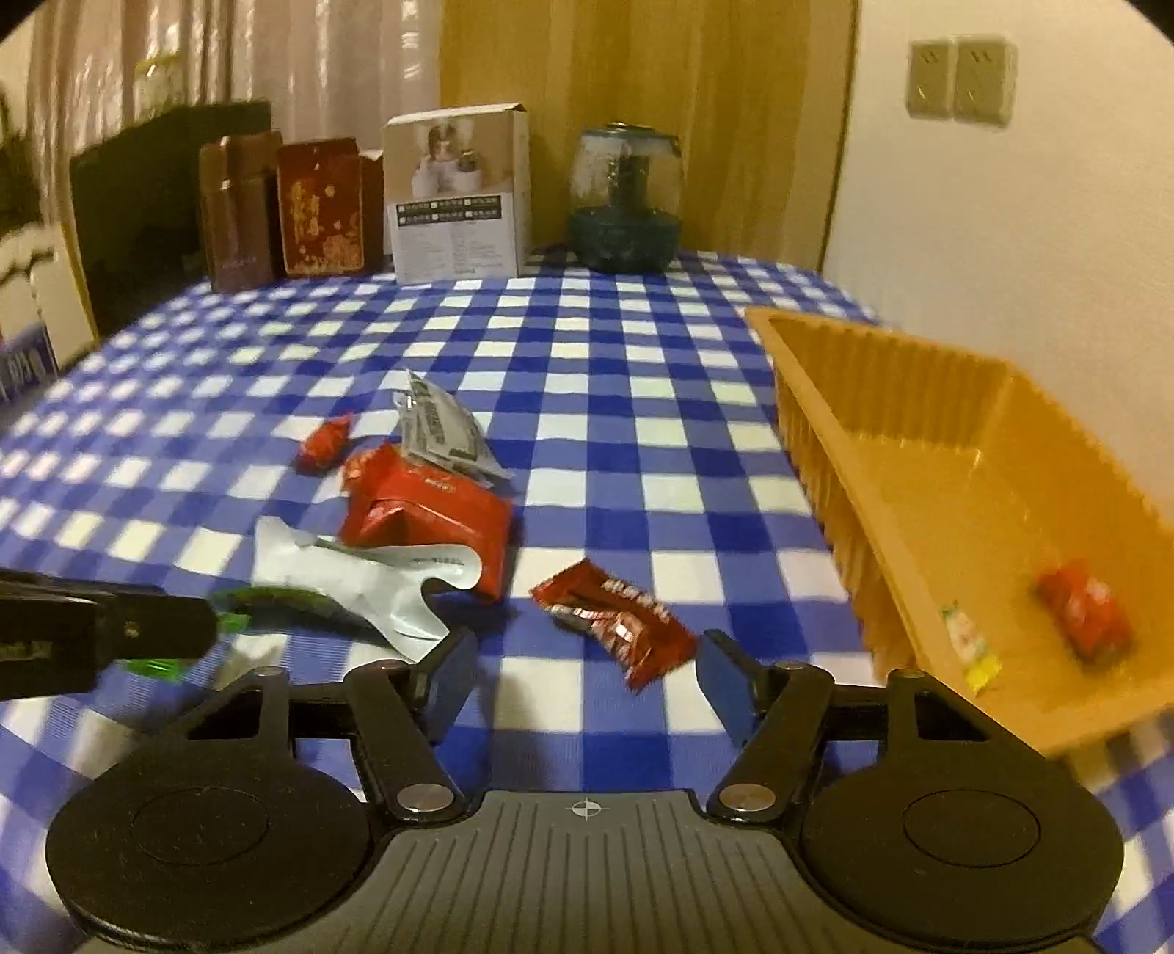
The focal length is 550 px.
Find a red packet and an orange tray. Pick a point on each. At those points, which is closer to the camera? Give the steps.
Red packet: pixel (588, 601), depth ≈ 19.4 cm
Orange tray: pixel (947, 481), depth ≈ 28.3 cm
Depths: 19.4 < 28.3
Closer to the camera: red packet
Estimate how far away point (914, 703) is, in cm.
7.5
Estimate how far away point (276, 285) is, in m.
0.543
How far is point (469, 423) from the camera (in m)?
0.265
